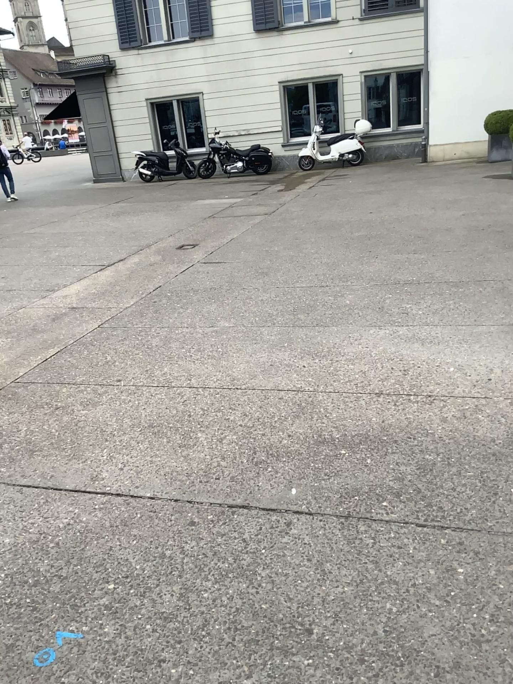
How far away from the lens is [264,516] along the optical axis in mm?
2387

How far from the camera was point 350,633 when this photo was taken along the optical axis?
70.9 inches

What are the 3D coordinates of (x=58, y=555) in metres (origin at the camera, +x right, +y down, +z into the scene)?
(-0.80, 0.90, 2.32)

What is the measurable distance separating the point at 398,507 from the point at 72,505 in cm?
146

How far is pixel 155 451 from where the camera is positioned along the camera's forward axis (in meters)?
2.97

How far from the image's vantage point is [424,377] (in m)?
3.40

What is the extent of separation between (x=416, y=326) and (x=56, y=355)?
2.78 metres

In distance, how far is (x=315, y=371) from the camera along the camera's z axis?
12.0 feet

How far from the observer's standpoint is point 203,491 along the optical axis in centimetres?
259

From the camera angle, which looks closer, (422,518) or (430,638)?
(430,638)

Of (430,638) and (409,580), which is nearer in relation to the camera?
(430,638)

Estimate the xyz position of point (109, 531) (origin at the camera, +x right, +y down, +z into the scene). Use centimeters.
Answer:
(-62, 84, 242)

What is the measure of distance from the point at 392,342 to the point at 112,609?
260 centimetres

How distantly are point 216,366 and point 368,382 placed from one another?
1072mm

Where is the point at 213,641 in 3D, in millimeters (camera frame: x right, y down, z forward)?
(-135, 994, 1842)

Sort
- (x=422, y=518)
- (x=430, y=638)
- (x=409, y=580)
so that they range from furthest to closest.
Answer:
(x=422, y=518), (x=409, y=580), (x=430, y=638)

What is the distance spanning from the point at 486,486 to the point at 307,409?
1.08m

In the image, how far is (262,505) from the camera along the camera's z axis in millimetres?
2453

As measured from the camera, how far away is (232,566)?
2137 millimetres

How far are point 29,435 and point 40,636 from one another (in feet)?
5.07

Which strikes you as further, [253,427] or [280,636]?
[253,427]

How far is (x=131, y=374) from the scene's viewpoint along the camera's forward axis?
396 cm

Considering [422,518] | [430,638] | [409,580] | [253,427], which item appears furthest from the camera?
[253,427]
